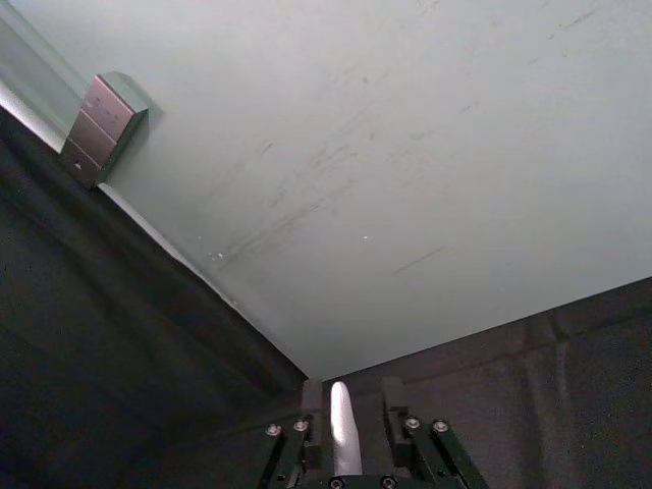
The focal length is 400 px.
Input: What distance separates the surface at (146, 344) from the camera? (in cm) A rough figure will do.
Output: Somewhere near 91 centimetres.
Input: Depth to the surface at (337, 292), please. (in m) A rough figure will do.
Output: 0.85 metres, roughly.
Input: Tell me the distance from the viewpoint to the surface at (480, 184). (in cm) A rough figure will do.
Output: The depth is 62 centimetres.
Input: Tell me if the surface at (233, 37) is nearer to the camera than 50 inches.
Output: yes
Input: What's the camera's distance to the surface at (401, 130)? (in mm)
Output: I'd estimate 618 millimetres.
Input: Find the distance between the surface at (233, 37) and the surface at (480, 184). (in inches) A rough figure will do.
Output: roughly 18 inches
